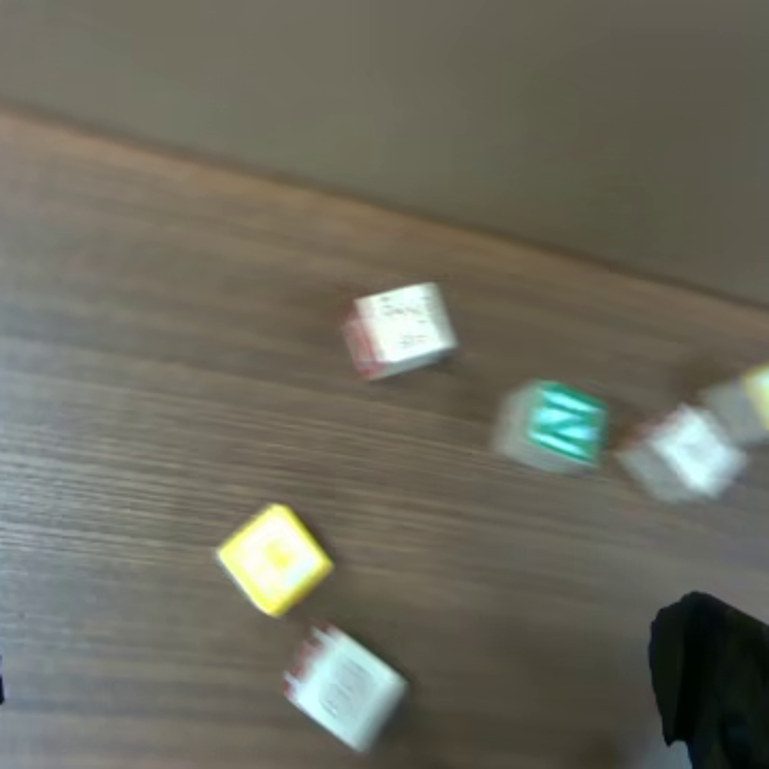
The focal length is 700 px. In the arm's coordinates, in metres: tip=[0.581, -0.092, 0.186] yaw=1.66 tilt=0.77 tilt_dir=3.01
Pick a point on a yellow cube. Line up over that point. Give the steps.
Yellow cube: at (272, 556)
Where the gripper would land: (229, 604)
Offset right in the image ≈ 0.013 m
Offset up in the image ≈ 0.018 m
Image right, in the arm's axes = (cos(yaw), sin(yaw)) = (cos(1.66), sin(1.66)) = (-0.089, 0.996)
Image up, in the arm's axes = (-sin(yaw), cos(yaw)) = (-0.996, -0.089)
Move = offset right · image right + offset up · image up = 0.013 · (-0.089, 0.996) + 0.018 · (-0.996, -0.089) = (-0.019, 0.011) m
New position = tip + move = (0.581, -0.092) + (-0.019, 0.011) = (0.562, -0.081) m
Length of the move = √((-0.019)² + 0.011²) = 0.022 m
Lined up already (within 0.02 m)? 0.022 ≥ 0.02, so no
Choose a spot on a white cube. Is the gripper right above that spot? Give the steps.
White cube: at (400, 334)
Where the gripper would land: (229, 604)
Offset right in the image ≈ 0.063 m
Offset up in the image ≈ 0.108 m
Image right, in the arm's axes = (cos(yaw), sin(yaw)) = (cos(1.66), sin(1.66)) = (-0.089, 0.996)
Image up, in the arm's axes = (-sin(yaw), cos(yaw)) = (-0.996, -0.089)
Move = offset right · image right + offset up · image up = 0.063 · (-0.089, 0.996) + 0.108 · (-0.996, -0.089) = (-0.113, 0.053) m
New position = tip + move = (0.581, -0.092) + (-0.113, 0.053) = (0.468, -0.039) m
Length of the move = √((-0.113)² + 0.053²) = 0.125 m
Lined up (within 0.02 m)? 0.125 ≥ 0.02, so no
